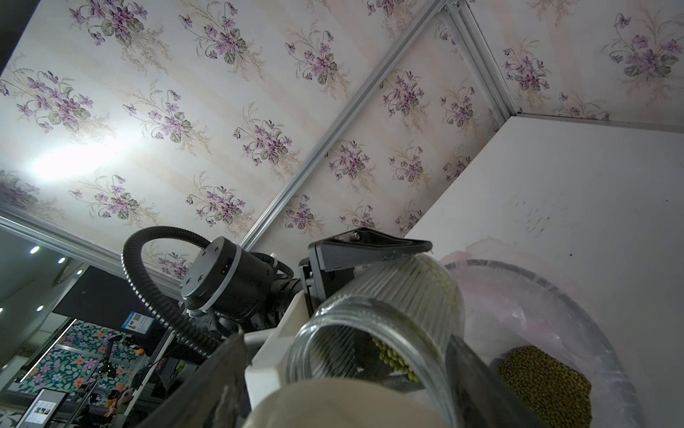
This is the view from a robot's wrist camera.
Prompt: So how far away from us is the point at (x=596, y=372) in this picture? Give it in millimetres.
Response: about 183 mm

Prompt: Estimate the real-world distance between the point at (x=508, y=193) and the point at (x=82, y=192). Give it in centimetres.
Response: about 102.9 cm

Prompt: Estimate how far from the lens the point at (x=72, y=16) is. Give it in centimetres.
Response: about 44.5 cm

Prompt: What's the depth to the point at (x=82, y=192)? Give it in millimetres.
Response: about 560 mm

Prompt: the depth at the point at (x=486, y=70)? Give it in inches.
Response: about 26.8 in

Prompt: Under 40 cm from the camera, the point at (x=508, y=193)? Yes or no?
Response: no

